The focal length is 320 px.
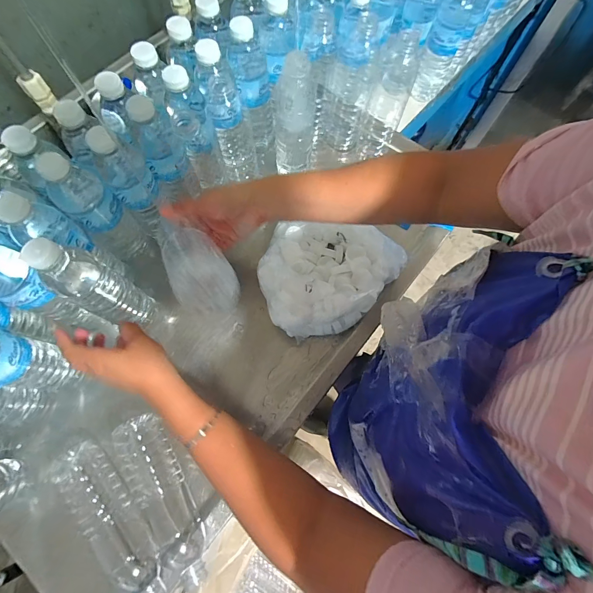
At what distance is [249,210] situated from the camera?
0.402 meters

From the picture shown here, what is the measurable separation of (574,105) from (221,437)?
2339 mm

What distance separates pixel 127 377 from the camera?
1.119 feet

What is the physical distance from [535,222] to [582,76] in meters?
2.056

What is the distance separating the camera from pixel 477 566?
0.167m

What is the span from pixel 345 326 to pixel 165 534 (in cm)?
36.1

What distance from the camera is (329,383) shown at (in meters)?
0.483

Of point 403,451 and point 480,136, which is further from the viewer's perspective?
point 480,136

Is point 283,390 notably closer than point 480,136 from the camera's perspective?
Yes

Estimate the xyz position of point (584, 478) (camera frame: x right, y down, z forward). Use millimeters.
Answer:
(131, 83, 145)

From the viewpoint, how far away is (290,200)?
0.391 m

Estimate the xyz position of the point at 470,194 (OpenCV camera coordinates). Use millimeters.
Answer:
(183, -107, 335)

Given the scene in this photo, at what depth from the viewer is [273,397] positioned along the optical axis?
472 millimetres

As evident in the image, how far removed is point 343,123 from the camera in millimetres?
600

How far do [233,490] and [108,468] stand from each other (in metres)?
0.220

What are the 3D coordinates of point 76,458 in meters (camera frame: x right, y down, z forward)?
(-0.285, 0.210, 0.413)

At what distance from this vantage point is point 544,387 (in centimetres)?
17.9

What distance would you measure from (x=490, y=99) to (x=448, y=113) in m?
0.182

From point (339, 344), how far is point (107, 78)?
470 mm

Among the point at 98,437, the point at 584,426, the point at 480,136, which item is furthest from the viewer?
the point at 480,136

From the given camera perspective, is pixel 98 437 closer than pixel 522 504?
No

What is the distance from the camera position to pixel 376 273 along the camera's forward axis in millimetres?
492

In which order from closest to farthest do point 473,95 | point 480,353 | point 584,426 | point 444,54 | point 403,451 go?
point 584,426, point 480,353, point 403,451, point 444,54, point 473,95
